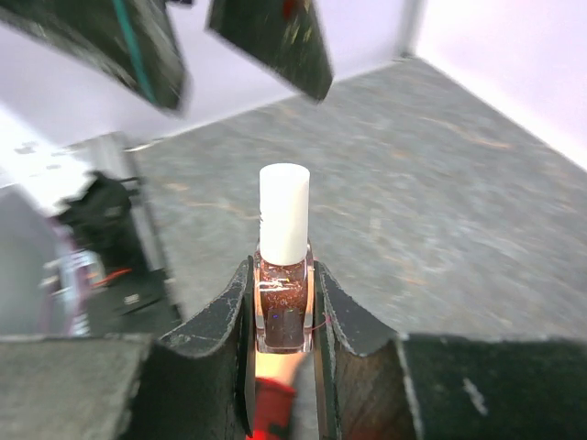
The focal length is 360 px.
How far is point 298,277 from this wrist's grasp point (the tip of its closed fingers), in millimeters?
31

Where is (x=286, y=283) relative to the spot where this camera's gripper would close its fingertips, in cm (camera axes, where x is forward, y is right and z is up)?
(-3.2, 0.0, 0.0)

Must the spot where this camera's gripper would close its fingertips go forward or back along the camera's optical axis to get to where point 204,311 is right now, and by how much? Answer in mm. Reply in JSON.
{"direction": "back", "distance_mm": 53}

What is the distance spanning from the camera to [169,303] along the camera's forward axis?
490 mm

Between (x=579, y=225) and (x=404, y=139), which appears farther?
(x=404, y=139)

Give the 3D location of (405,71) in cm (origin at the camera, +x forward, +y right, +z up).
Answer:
(82.8, 26.5, 34.8)

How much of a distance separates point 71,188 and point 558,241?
0.66 metres

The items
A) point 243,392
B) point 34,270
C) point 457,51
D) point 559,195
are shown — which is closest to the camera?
point 243,392

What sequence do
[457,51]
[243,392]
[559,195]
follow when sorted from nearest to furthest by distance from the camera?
[243,392] < [559,195] < [457,51]

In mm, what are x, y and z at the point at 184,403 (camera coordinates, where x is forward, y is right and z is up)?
(50, -15, -26)

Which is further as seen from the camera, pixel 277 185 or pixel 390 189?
pixel 390 189

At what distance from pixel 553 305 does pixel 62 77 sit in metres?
0.84

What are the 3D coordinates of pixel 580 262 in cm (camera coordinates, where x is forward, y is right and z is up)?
(50.7, 41.2, -6.0)

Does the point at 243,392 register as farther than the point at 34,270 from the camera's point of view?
No

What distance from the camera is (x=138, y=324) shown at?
47.2cm

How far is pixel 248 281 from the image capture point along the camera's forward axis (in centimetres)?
12.5

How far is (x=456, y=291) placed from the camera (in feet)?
1.60

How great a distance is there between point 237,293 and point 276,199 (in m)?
0.03

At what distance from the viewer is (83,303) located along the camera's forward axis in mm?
494

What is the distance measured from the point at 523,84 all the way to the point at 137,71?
2.656ft

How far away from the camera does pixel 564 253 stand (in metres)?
0.52

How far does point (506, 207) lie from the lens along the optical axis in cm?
57.2

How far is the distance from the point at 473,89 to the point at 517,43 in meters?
0.12

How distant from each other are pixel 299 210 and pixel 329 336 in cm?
4.0

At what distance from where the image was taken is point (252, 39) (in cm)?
14.2

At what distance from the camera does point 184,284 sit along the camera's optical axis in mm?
509

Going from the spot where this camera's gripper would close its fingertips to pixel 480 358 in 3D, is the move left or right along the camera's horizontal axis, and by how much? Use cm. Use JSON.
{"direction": "right", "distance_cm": 1.9}
